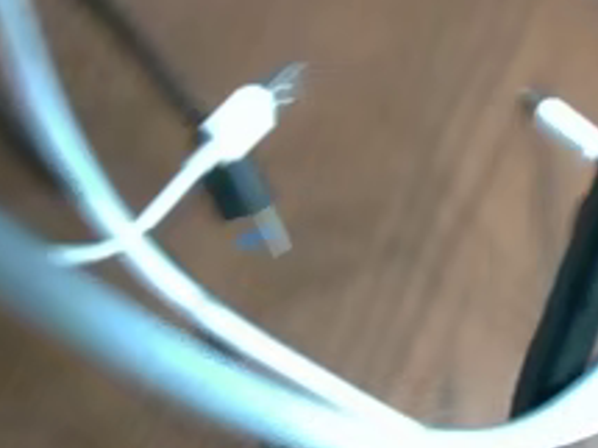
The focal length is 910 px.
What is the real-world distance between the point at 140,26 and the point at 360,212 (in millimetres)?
104

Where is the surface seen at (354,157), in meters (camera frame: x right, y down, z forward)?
(0.021, -0.024, 0.330)

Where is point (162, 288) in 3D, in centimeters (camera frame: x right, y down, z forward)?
(-4.2, 2.1, 30.6)

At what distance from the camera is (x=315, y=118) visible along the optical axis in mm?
335

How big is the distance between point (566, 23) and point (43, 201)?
20.2cm

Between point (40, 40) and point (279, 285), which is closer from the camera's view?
point (279, 285)

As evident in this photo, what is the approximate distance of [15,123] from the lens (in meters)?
0.334

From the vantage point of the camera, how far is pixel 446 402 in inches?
11.91

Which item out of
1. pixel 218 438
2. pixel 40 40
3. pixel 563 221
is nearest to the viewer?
pixel 218 438

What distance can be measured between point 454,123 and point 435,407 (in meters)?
0.105

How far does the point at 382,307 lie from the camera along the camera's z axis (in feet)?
1.027

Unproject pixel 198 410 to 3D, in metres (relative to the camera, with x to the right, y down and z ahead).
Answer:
(-0.031, 0.060, 0.303)

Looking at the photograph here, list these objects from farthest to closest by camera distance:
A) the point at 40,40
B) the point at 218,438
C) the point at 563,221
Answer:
1. the point at 40,40
2. the point at 563,221
3. the point at 218,438

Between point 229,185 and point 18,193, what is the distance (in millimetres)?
68

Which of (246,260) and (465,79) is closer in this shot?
(246,260)

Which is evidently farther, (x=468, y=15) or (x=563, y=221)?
(x=468, y=15)

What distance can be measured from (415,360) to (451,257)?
3.9 cm

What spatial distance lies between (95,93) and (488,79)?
0.459 feet

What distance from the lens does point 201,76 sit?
33.9cm

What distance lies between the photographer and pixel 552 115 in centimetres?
33.5

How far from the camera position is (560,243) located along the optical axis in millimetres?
318

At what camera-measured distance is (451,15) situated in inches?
13.69

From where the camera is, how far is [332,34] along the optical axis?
0.345 meters
